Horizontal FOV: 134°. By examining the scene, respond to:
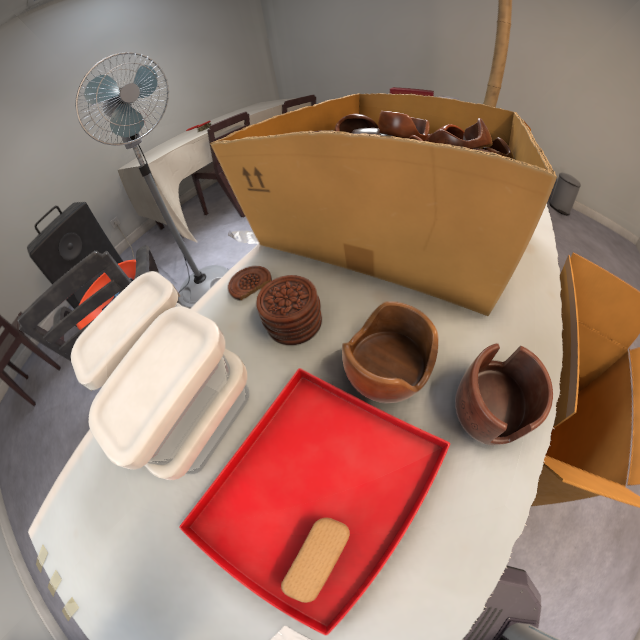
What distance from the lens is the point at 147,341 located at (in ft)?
0.809

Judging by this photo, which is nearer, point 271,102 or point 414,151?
point 414,151

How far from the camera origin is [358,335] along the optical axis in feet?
1.161

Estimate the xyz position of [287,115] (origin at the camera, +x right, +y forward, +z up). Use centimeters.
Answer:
(-6.2, 42.0, 39.1)

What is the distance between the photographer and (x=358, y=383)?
0.292 metres

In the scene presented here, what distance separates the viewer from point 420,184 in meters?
0.263

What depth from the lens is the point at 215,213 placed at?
7.327 ft

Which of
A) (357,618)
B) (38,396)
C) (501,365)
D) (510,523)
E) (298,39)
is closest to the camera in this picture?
(357,618)

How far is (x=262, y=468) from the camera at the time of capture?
27.7cm

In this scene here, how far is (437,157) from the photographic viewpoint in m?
0.225

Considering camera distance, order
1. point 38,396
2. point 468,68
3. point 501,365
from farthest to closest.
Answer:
point 468,68 > point 38,396 > point 501,365

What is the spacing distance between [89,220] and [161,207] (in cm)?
58.3

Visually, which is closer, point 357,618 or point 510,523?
point 357,618

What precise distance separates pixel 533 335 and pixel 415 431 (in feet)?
0.831

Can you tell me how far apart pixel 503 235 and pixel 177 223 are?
1.997m

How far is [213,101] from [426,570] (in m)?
3.566

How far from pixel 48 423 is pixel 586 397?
281.5cm

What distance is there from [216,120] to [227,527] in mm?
2960

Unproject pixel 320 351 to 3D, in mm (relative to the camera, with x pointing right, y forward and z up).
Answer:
(1, 369, -43)

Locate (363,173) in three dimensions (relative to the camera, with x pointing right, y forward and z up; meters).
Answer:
(0.051, 0.287, 0.171)

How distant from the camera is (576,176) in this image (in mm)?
1616

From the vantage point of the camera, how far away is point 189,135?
68.67 inches
